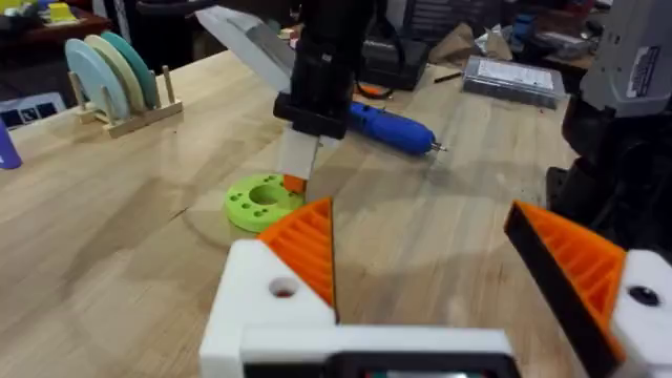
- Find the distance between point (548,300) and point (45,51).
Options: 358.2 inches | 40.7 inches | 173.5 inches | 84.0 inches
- 84.0 inches
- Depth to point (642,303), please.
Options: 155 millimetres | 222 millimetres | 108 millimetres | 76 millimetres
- 155 millimetres
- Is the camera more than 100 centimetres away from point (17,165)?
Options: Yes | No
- No
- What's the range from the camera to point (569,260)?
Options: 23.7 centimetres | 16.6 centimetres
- 16.6 centimetres
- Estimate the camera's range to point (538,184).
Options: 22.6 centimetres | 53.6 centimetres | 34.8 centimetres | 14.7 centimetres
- 53.6 centimetres
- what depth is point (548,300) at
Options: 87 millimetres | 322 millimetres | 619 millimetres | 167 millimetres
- 167 millimetres
